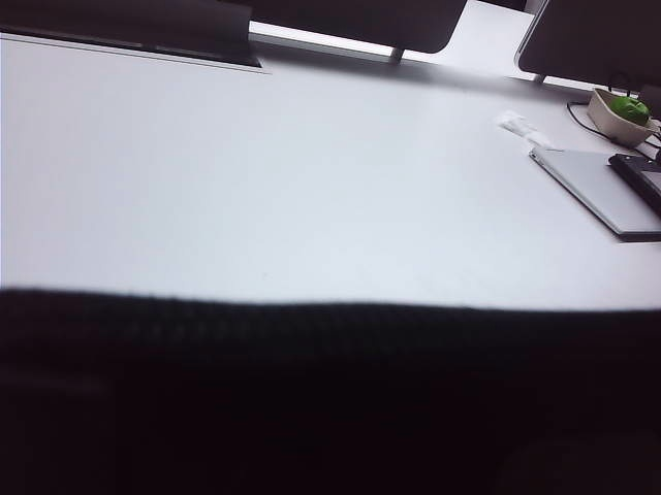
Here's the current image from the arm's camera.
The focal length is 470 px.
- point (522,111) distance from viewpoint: 0.963m
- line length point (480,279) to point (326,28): 0.565m
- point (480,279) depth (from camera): 0.490m
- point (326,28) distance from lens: 0.828m
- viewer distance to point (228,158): 0.521m
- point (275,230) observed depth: 0.451m
